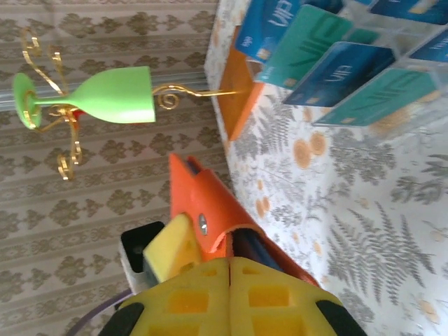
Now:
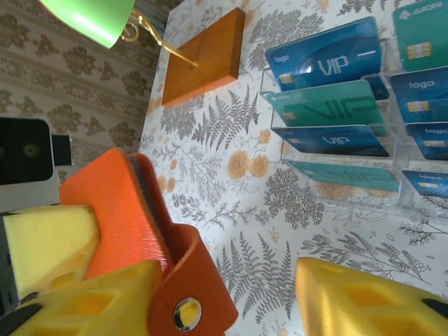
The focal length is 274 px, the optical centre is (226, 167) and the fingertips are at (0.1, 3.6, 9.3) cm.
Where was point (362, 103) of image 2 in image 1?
[325, 25]
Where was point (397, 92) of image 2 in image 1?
out of view
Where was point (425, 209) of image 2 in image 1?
out of view
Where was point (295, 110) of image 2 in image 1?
[287, 74]
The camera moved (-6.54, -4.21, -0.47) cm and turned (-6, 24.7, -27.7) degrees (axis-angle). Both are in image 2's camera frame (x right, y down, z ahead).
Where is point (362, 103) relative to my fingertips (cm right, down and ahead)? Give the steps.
In image 1: (325, 25)
Lens distortion: small
With the camera's turn undone = (325, 25) rotated by (6, -24.7, 27.7) degrees = (266, 38)
Disparity in x = 266 − 362 = -96 px
Pixels from centre = 266 − 226 = 40 px
Depth = (focal length × move right − pixels from centre × move ahead) / disparity = (274 × (-6.54) − 40 × (-0.47)) / (-96) = (-1791.96 − (-18.8)) / (-96) = -1773.16 / (-96) = 18.5 cm
Right of the camera = (x − centre x) × depth / focal length = (362 − 226) × 18.5 / 274 = 9.2 cm
Down from the camera = (y − centre y) × depth / focal length = (103 − 167) × 18.5 / 274 = -4.3 cm
From the fingertips = (right, down, depth) − fingertips = (9.2, -4.3, 18.5) − (0.1, 3.6, 9.3) = (9.1, -7.9, 9.2) cm
Is that point where the fingertips would close? no
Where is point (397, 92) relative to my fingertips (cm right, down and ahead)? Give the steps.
In image 1: out of view, so can't triangulate
Estimated depth ≈ 16.6 cm
Right of the camera ≈ 10.5 cm
Down from the camera ≈ -4.6 cm
From the fingertips = (right, down, depth) − fingertips = (10.5, -4.6, 16.6) − (0.1, 3.6, 9.3) = (10.4, -8.2, 7.3) cm
Is that point where the fingertips would close? no
